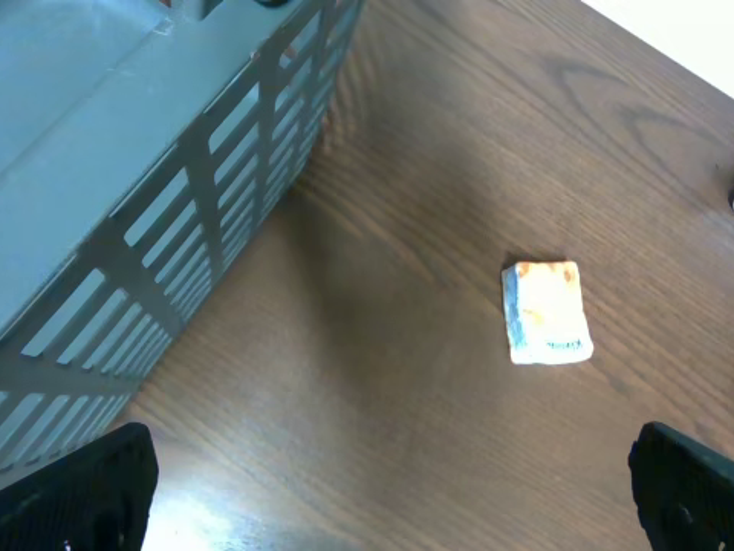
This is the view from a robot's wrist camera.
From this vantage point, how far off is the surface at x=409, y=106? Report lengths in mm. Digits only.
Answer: 420
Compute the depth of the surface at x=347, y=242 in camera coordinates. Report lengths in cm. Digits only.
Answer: 37.6
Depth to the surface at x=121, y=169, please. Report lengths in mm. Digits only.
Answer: 124
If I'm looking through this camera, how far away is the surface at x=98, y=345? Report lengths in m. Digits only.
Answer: 0.180
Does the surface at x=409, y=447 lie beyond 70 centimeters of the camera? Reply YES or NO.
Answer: NO.
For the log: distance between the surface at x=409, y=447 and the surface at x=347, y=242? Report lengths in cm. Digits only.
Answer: 15.4
